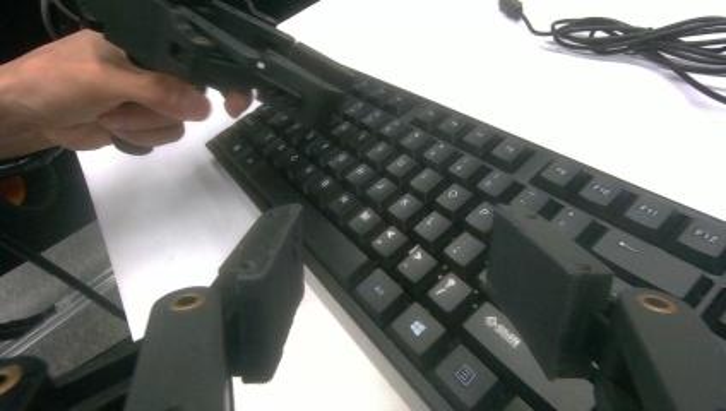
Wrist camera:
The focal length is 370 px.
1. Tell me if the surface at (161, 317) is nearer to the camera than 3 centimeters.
No.
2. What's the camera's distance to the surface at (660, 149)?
19.3 centimeters.
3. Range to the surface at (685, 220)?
14.1 centimeters.
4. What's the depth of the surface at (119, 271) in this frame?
23.9 centimeters.
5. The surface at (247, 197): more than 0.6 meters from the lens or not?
No.
